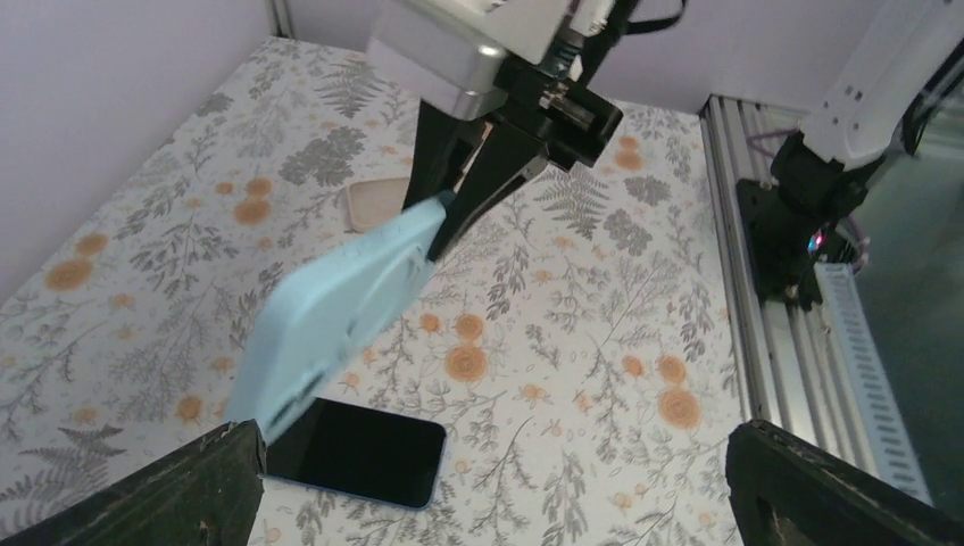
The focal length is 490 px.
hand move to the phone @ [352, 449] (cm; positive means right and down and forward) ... [-11.2, +22.8, +22.8]
